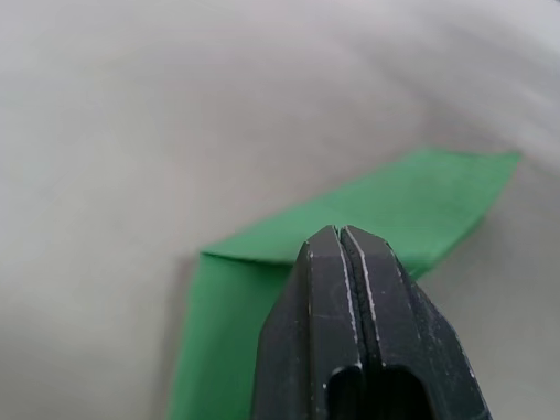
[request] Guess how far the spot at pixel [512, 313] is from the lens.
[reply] about 116 millimetres
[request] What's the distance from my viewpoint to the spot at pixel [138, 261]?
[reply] about 99 millimetres
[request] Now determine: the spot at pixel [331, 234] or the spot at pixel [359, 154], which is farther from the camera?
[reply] the spot at pixel [359, 154]
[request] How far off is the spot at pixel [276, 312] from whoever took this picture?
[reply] about 67 millimetres
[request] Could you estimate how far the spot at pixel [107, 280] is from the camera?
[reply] about 94 millimetres
